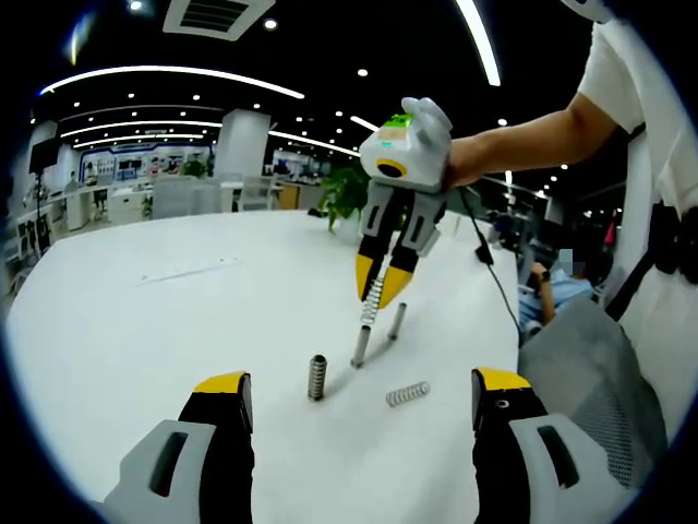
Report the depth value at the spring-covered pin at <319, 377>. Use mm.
about 193 mm

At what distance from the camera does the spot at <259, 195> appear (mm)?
about 2838 mm

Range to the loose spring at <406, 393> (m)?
about 0.226 m

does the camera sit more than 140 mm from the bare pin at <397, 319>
yep

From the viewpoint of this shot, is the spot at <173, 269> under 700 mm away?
yep

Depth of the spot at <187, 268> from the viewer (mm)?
about 401 mm

